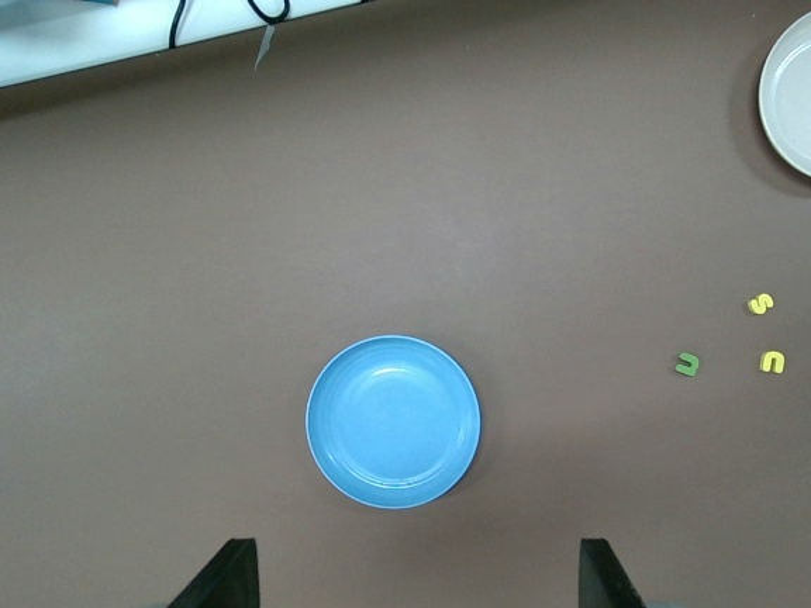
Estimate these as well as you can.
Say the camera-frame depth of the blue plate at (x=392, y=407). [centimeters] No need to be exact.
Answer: ~63 cm
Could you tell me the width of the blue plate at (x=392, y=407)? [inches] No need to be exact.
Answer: ~8 in
